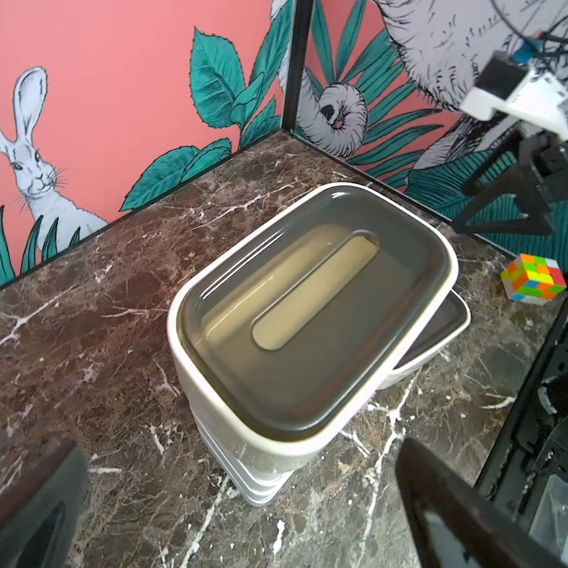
Would a 0.3 m slot accommodate the grey lid at 323,292 widthwise? Reply YES or NO.

YES

